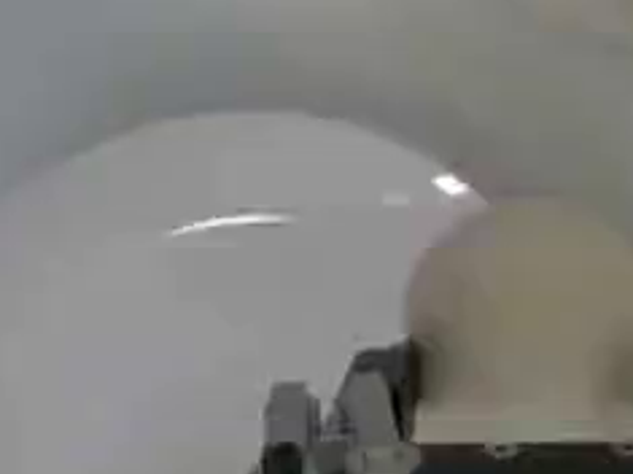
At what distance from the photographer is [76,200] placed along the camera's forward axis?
15.55 inches

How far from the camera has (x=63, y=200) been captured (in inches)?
15.51

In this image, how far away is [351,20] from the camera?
42.8 centimetres

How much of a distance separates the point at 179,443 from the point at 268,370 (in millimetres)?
48

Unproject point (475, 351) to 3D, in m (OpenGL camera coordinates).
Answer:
(0.035, -0.025, -0.191)

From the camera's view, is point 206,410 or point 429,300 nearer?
point 429,300

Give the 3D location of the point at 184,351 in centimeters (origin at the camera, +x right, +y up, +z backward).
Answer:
(-5.5, -4.9, -41.3)

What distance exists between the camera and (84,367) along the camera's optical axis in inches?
16.09

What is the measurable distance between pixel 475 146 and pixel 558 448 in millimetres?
311

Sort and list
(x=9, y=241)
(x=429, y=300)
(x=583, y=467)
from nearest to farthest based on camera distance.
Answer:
(x=583, y=467) → (x=429, y=300) → (x=9, y=241)

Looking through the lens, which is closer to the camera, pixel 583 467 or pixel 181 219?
pixel 583 467

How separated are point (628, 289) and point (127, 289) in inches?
10.40

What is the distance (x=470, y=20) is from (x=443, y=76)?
33 mm

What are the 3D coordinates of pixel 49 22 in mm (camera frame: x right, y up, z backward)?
(-116, 96, -417)

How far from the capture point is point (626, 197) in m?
0.437

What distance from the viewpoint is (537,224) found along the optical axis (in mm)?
202

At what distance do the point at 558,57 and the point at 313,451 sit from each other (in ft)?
1.131

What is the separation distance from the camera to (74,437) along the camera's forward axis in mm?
409

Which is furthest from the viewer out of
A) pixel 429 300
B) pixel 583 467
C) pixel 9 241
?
pixel 9 241

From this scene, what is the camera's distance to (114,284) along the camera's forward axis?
16.04 inches

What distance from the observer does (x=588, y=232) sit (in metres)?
0.199

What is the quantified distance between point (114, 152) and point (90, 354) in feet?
0.287

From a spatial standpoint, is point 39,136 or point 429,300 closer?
point 429,300
